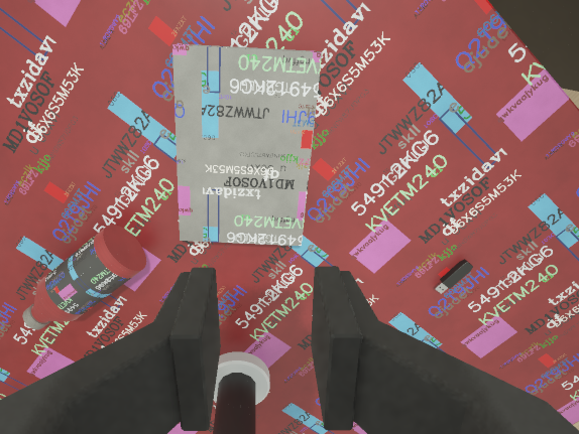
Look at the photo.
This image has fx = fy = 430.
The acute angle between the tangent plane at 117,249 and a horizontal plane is 90 deg.
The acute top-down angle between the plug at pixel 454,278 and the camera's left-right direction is 51 deg.
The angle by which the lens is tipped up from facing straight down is 24 deg.
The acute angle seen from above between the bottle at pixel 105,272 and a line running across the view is 36 deg.
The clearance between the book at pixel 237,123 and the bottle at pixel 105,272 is 0.051 metres.
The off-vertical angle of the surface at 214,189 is 90 deg.
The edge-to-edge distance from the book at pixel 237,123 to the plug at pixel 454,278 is 0.183 metres.
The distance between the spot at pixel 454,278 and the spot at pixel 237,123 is 0.320 metres.
